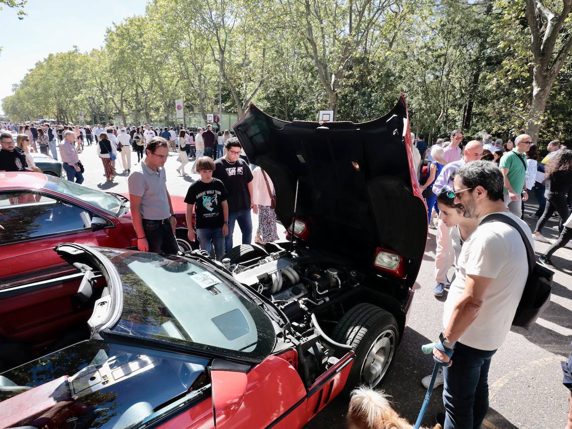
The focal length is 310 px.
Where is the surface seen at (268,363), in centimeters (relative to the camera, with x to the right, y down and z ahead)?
(-9, 80, 169)

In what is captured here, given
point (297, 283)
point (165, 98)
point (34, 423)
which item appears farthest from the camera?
point (165, 98)

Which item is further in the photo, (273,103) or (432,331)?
(273,103)

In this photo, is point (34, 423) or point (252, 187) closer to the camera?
point (34, 423)

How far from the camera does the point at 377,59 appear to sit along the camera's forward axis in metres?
13.7

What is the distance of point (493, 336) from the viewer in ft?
5.72

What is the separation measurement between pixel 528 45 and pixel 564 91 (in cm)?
1181

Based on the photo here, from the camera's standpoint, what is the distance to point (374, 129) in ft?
7.96

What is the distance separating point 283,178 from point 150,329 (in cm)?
241

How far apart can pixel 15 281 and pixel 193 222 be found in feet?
6.23

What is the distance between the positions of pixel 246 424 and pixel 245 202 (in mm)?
3356

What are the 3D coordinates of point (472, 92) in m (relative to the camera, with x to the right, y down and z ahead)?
(12.77, -8.33, 21.54)

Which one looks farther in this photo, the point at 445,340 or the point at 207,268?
the point at 207,268

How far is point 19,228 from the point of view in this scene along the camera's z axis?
310cm

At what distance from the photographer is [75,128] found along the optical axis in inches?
764

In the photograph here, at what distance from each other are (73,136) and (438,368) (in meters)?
10.1

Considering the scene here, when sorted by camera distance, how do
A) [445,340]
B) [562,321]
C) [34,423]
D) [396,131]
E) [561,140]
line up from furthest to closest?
[561,140] → [562,321] → [396,131] → [445,340] → [34,423]

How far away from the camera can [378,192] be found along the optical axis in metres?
2.79

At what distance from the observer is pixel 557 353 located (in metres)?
3.20

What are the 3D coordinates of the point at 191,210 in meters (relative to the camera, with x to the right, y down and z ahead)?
(-1.21, -0.05, 4.03)

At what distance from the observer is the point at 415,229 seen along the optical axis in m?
2.69

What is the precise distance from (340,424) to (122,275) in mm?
1879

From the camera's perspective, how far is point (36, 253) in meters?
3.04
